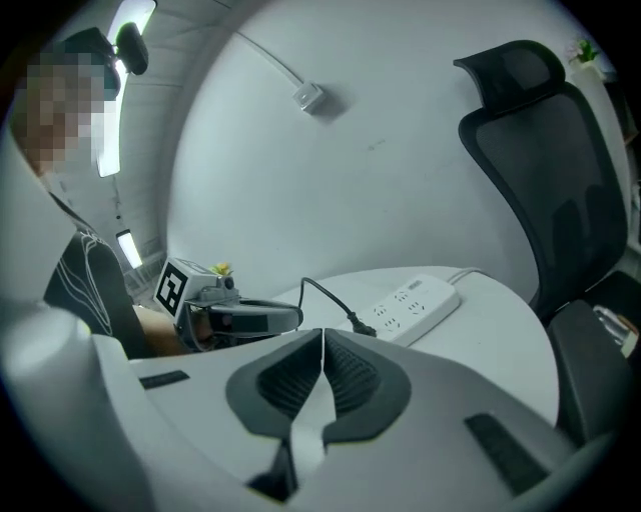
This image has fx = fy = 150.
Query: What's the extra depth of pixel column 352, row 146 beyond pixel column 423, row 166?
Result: 2.3 in
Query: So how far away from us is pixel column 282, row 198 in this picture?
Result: 23.9 in
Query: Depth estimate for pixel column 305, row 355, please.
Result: 3.1 in
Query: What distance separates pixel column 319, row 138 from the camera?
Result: 17.2 in
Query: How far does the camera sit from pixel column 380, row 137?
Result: 14.4 in
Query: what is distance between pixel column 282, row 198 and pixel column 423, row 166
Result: 20.6 in
